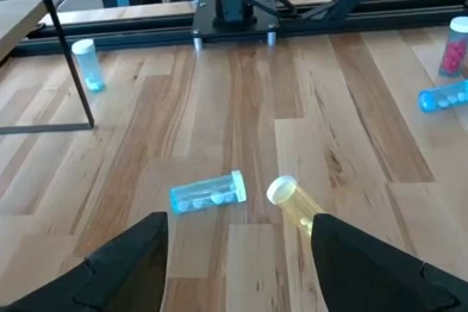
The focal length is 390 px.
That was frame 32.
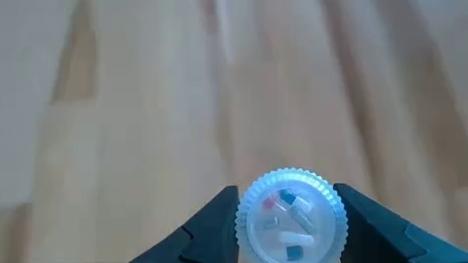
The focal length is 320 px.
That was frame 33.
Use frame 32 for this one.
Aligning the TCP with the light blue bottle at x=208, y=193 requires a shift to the left.
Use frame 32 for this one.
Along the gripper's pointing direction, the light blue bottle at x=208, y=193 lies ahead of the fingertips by 0.204 m.
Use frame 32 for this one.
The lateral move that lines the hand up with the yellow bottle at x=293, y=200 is 0.054 m to the right.
